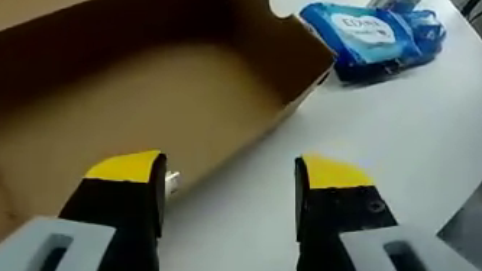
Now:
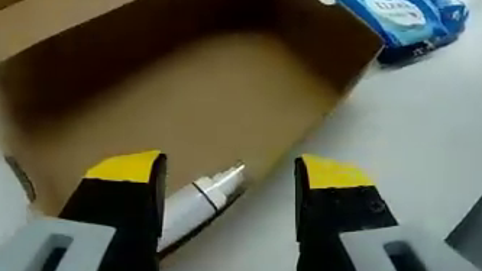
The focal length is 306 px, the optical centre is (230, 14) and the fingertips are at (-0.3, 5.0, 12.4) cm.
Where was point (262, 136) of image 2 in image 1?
[206, 145]
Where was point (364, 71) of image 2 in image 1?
[313, 87]
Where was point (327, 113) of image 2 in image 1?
[275, 127]
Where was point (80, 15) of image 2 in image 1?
[35, 11]
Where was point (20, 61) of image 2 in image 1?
out of view
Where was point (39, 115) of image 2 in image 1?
out of view
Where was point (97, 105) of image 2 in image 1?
[50, 104]
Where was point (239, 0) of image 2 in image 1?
[196, 10]
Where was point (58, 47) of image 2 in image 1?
[16, 42]
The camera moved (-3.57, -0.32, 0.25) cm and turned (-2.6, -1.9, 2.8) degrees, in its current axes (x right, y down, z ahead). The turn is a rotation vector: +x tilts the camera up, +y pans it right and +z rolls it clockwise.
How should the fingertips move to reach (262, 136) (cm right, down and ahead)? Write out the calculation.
Same point in image 1: (206, 145)
Lens distortion: too large to triangulate
Depth ~ 25.5 cm
Right of the camera ~ 2.8 cm
Down from the camera ~ 10.8 cm
From the fingertips = (right, down, depth) - fingertips = (2.8, 10.8, 25.5) - (-0.3, 5.0, 12.4) = (3.1, 5.8, 13.1) cm
Would closing now pinch that exact spot? no
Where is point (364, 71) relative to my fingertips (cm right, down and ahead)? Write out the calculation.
Same point in image 1: (313, 87)
Lens distortion: too large to triangulate
Depth ~ 25.3 cm
Right of the camera ~ 12.0 cm
Down from the camera ~ 5.1 cm
From the fingertips = (right, down, depth) - fingertips = (12.0, 5.1, 25.3) - (-0.3, 5.0, 12.4) = (12.3, 0.1, 12.9) cm
Would closing now pinch that exact spot? no
